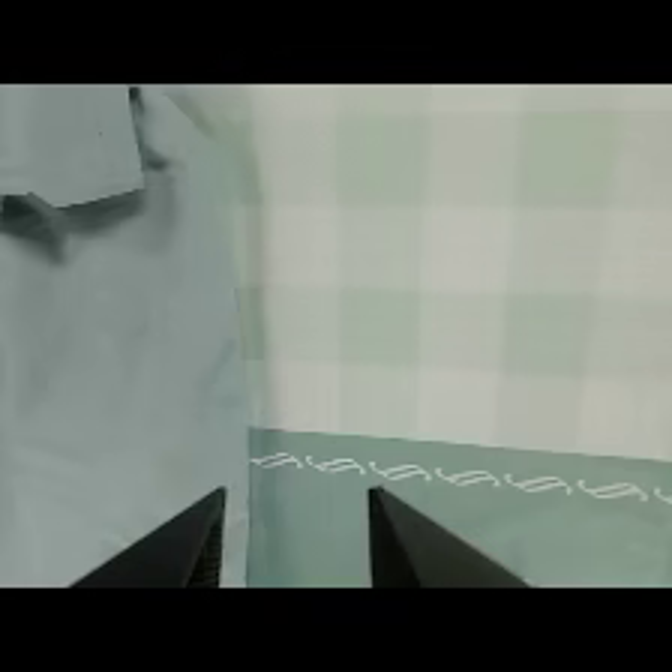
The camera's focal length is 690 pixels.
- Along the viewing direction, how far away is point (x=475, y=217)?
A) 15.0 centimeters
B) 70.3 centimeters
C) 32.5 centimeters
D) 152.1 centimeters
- C
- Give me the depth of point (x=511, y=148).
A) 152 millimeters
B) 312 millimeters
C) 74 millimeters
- B
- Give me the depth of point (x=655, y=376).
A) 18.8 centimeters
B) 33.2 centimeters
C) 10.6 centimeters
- B
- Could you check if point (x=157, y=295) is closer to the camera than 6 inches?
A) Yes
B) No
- B
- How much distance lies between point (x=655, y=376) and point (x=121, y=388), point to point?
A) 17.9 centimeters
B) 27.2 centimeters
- B
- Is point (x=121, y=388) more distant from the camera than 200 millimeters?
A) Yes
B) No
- A
